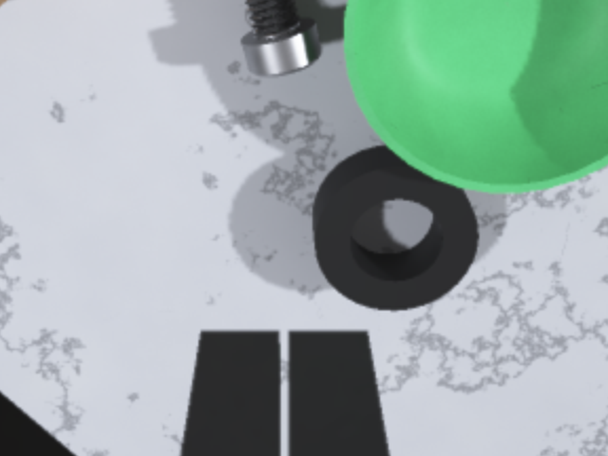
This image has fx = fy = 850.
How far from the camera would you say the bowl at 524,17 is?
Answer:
27.7 cm.
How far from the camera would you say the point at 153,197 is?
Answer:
30.8 cm.
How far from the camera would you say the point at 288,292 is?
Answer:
33.0 cm.
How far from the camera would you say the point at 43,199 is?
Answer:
30.7 cm.
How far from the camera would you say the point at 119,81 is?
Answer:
28.7 cm.
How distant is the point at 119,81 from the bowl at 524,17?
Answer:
13.8 cm.
